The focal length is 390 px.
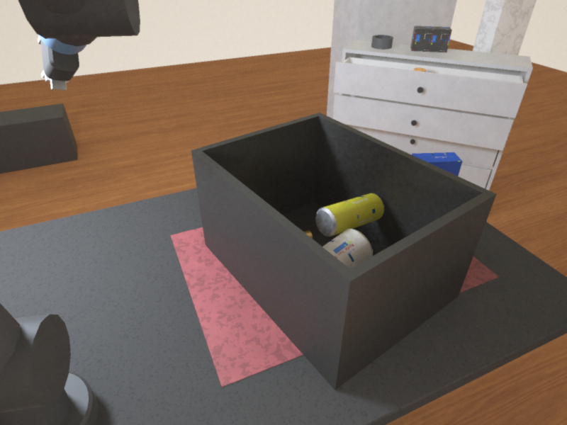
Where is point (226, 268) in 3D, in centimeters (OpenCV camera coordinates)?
(-11.1, 11.0, 76.9)

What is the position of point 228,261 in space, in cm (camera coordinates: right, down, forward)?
(-10.4, 9.3, 74.5)

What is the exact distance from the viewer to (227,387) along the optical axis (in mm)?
570

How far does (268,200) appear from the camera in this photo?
2.811 feet

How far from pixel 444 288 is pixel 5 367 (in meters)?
0.598

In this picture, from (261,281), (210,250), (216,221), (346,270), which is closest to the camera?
(346,270)

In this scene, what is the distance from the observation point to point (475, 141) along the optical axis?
1.811m

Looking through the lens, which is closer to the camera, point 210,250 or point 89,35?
point 89,35

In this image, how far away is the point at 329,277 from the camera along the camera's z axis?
469 mm

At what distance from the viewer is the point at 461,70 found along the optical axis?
6.089ft

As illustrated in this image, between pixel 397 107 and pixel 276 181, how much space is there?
1.249m

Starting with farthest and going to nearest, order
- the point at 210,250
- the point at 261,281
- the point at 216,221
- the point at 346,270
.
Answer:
1. the point at 210,250
2. the point at 216,221
3. the point at 261,281
4. the point at 346,270

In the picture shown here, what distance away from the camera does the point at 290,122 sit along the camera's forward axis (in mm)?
799

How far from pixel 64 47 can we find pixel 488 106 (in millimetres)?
1670

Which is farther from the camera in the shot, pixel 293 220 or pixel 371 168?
pixel 293 220

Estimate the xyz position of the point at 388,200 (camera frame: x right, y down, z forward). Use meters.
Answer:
(0.200, -0.024, 0.748)

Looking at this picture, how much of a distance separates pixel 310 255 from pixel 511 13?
204.3cm

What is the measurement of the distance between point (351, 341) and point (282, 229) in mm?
172

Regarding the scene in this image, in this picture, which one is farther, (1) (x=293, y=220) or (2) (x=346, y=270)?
(1) (x=293, y=220)

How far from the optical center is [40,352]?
0.420m

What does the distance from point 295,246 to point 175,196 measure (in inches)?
21.86

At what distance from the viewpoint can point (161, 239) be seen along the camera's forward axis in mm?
843

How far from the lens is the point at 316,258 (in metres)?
0.480
